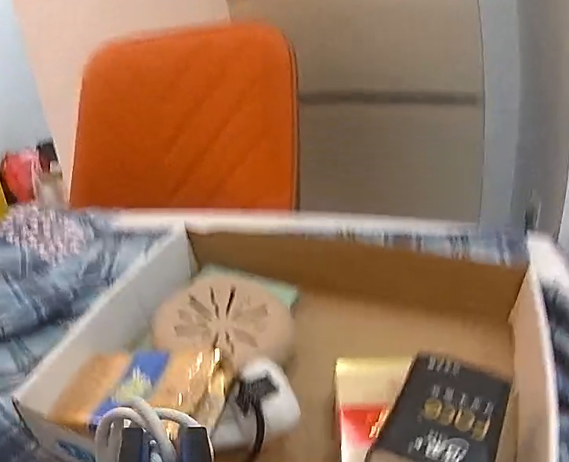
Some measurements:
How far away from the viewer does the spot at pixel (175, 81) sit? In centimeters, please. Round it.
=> 52 cm
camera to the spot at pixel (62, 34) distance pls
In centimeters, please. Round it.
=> 152 cm
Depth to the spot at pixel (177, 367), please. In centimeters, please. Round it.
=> 21 cm
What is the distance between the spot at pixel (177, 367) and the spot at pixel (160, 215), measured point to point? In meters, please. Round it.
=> 0.28 m
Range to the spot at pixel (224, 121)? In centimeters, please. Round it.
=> 49 cm
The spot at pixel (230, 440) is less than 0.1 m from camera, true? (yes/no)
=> No
